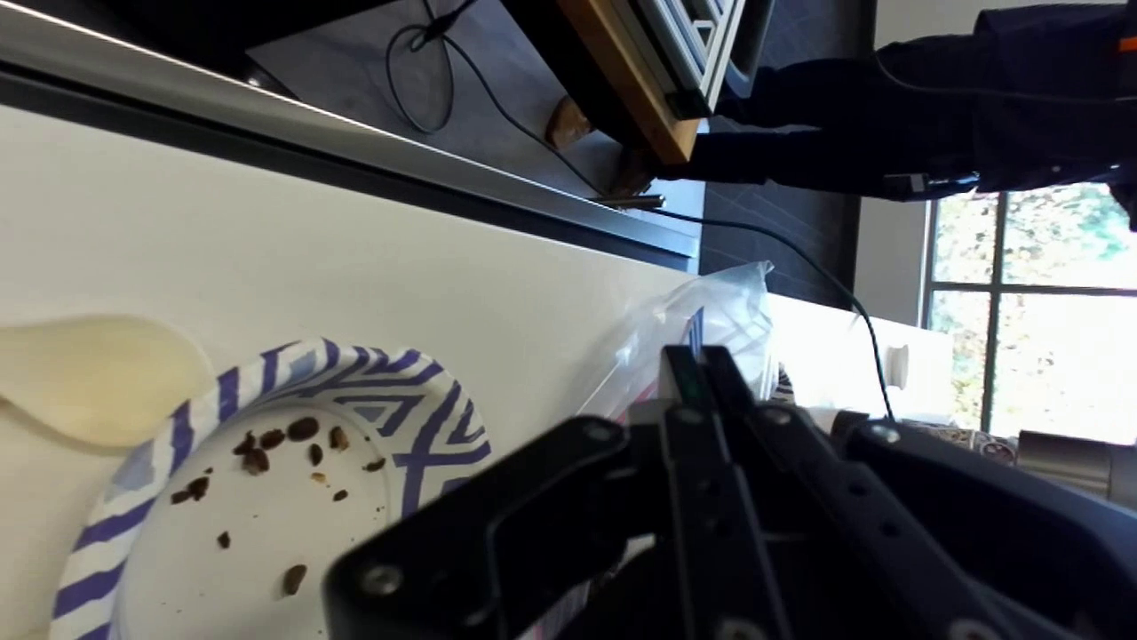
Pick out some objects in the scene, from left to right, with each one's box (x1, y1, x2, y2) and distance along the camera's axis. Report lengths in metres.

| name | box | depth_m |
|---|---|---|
| patterned paper bowl | [51, 340, 490, 640] | 0.199 |
| brown nut | [243, 449, 270, 476] | 0.217 |
| brown nut | [286, 417, 319, 442] | 0.232 |

